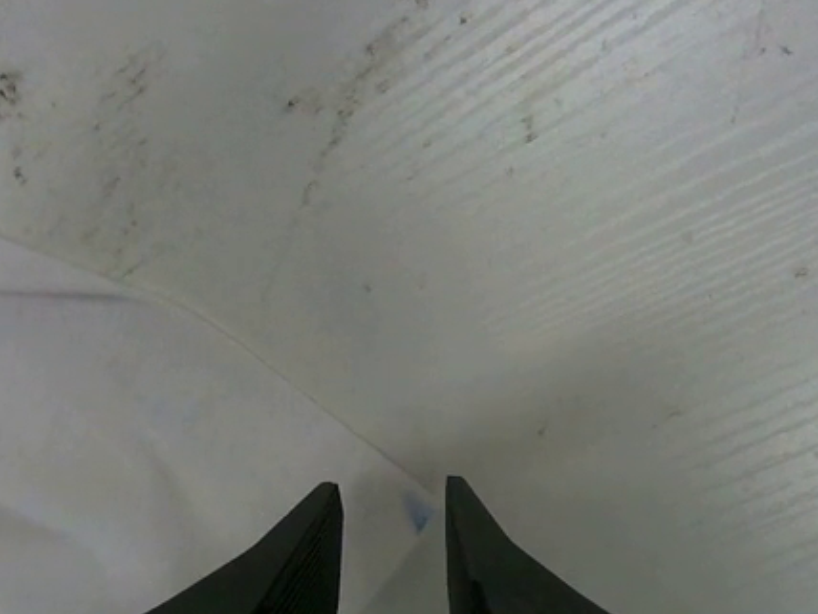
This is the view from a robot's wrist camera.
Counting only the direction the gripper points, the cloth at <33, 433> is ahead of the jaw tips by 3 centimetres.
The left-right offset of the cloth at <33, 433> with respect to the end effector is 9 centimetres left.
